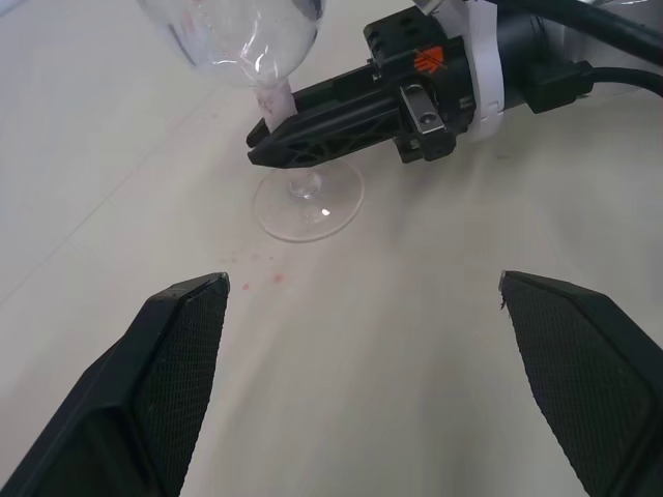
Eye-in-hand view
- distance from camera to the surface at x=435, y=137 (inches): 6.0
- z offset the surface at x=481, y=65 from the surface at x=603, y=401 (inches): 3.6
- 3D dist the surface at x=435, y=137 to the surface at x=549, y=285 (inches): 3.4
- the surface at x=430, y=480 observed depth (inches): 5.9
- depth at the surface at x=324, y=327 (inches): 7.7
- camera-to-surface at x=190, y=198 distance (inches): 10.1
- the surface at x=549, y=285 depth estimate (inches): 3.3
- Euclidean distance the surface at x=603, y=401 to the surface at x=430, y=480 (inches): 4.1
